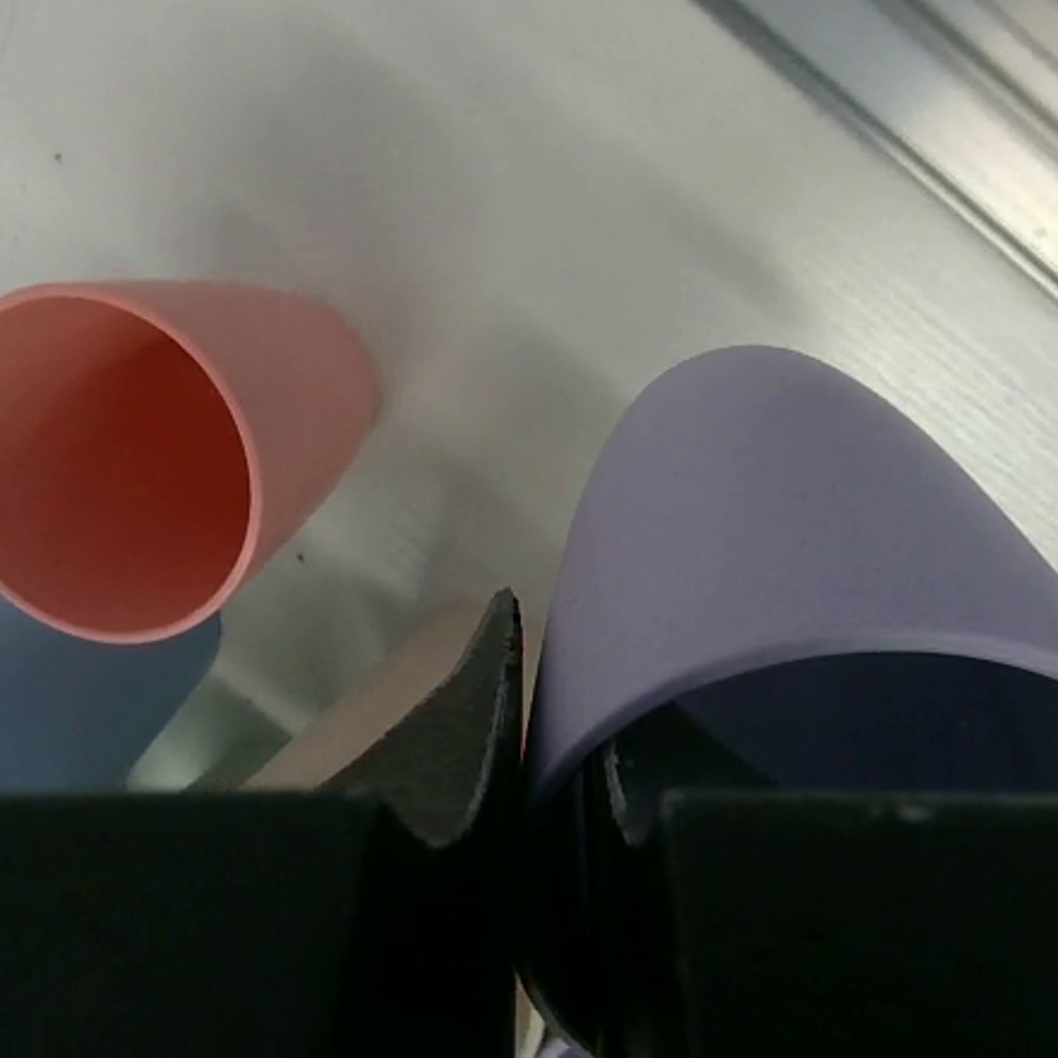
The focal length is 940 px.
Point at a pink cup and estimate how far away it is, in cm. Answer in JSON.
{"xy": [135, 435], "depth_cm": 25.7}
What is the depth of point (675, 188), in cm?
26.3
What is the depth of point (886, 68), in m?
0.249
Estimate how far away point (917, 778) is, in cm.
13.7
